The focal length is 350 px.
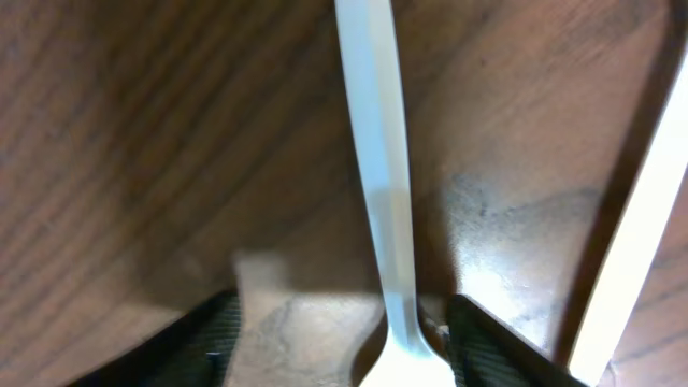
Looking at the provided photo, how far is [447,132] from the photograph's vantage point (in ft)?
0.26

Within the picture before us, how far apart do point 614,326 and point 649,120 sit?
0.190 ft

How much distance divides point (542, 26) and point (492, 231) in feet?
0.16

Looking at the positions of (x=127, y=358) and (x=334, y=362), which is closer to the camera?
(x=127, y=358)

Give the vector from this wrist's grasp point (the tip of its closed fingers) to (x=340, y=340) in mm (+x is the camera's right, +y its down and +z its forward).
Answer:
(0, 8, 6)

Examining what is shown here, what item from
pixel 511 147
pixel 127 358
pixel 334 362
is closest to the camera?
pixel 127 358

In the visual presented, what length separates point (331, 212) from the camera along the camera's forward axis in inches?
3.42

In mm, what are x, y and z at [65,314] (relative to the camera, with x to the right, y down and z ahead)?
(-78, 35, 98)

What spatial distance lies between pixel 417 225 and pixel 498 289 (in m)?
0.03

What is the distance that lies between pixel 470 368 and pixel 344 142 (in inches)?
2.32

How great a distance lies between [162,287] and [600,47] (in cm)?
12.0

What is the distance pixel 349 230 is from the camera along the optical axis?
89 mm

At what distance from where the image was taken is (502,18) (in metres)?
0.07

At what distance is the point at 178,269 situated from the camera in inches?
3.65

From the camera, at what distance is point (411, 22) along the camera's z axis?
0.237 ft

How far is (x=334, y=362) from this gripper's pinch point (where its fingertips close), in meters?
0.02

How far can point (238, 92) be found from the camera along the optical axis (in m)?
0.08

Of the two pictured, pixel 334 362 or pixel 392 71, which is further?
pixel 334 362

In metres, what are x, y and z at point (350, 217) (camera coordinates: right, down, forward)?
(0.003, 0.006, 0.087)

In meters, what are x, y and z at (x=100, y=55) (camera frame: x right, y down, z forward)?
(-0.052, -0.029, 0.074)

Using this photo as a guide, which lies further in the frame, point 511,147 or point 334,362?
point 334,362

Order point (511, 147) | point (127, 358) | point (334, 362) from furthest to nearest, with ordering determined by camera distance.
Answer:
point (334, 362), point (511, 147), point (127, 358)

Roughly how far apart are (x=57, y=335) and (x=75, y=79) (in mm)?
75

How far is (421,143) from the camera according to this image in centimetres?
8.1

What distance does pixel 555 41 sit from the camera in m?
0.07

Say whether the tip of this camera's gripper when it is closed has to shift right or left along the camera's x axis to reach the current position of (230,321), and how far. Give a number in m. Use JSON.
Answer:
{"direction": "left", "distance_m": 0.029}
